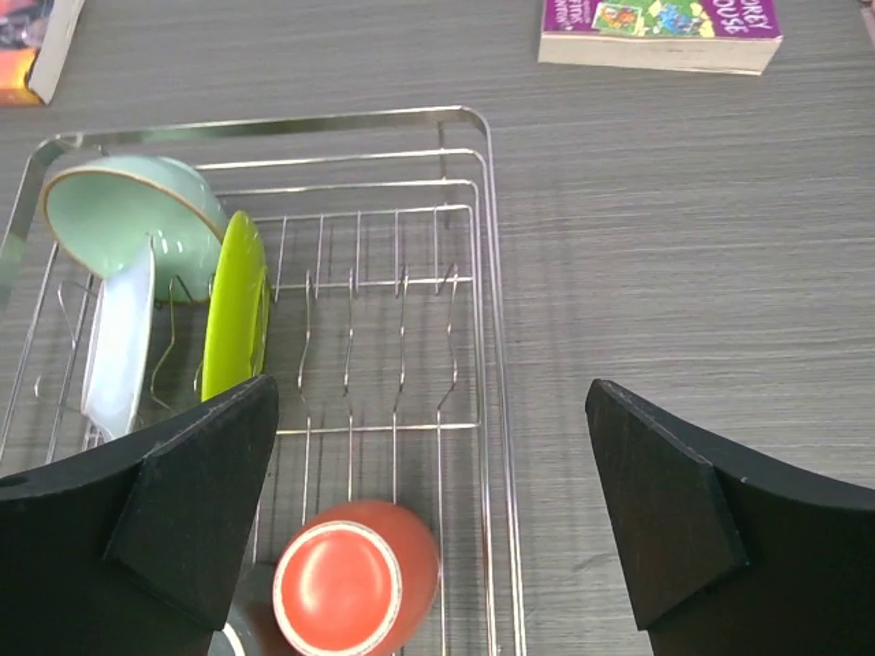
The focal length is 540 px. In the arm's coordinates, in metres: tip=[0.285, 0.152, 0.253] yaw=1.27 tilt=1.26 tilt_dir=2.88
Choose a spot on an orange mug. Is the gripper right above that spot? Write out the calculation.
Orange mug: pixel (357, 577)
Going straight down, the gripper lands at: (469, 482)
Gap right in the image ≈ -0.044 m
Gap up in the image ≈ -0.054 m
Image right, in the arm's axes = (cos(yaw), sin(yaw)) = (cos(1.27), sin(1.27)) = (0.296, 0.955)
Image up, in the arm's axes = (-sin(yaw), cos(yaw)) = (-0.955, 0.296)
Move = gap right × image right + gap up × image up = -0.044 × (0.296, 0.955) + (-0.054) × (-0.955, 0.296) = (0.039, -0.058) m
Goal = tip + move = (0.285, 0.152) + (0.039, -0.058) = (0.324, 0.094) m
Distance to move = √(0.039² + (-0.058)²) = 0.070 m
Lined up (within 0.02 m)? 0.070 ≥ 0.02, so no
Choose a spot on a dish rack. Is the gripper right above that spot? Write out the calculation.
Dish rack: pixel (387, 362)
Going straight down, the gripper lands at: (469, 482)
Gap right in the image ≈ -0.060 m
Gap up in the image ≈ 0.086 m
Image right, in the arm's axes = (cos(yaw), sin(yaw)) = (cos(1.27), sin(1.27)) = (0.296, 0.955)
Image up, in the arm's axes = (-sin(yaw), cos(yaw)) = (-0.955, 0.296)
Move = gap right × image right + gap up × image up = -0.060 × (0.296, 0.955) + 0.086 × (-0.955, 0.296) = (-0.100, -0.032) m
Goal = tip + move = (0.285, 0.152) + (-0.100, -0.032) = (0.185, 0.120) m
Distance to move = √((-0.100)² + (-0.032)²) = 0.105 m
Lined up (within 0.02 m)? 0.105 ≥ 0.02, so no
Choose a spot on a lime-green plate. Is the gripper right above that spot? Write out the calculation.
Lime-green plate: pixel (241, 290)
Going straight down, the gripper lands at: (469, 482)
Gap right in the image ≈ -0.126 m
Gap up in the image ≈ 0.095 m
Image right, in the arm's axes = (cos(yaw), sin(yaw)) = (cos(1.27), sin(1.27)) = (0.296, 0.955)
Image up, in the arm's axes = (-sin(yaw), cos(yaw)) = (-0.955, 0.296)
Move = gap right × image right + gap up × image up = -0.126 × (0.296, 0.955) + 0.095 × (-0.955, 0.296) = (-0.128, -0.092) m
Goal = tip + move = (0.285, 0.152) + (-0.128, -0.092) = (0.157, 0.060) m
Distance to move = √((-0.128)² + (-0.092)²) = 0.158 m
Lined up (within 0.02 m)? 0.158 ≥ 0.02, so no
